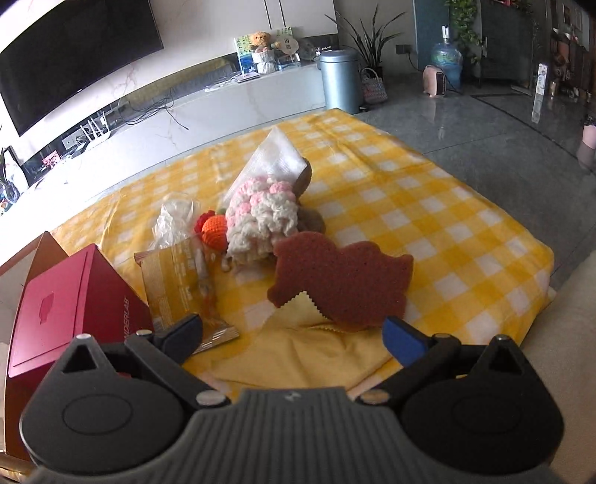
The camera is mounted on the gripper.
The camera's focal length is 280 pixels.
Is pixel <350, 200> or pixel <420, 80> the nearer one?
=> Pixel <350, 200>, it seems.
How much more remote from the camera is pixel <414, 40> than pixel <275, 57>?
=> Roughly 0.8 ft.
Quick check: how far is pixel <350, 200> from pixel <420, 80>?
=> 7.9 ft
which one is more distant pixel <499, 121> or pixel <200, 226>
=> Probably pixel <499, 121>.
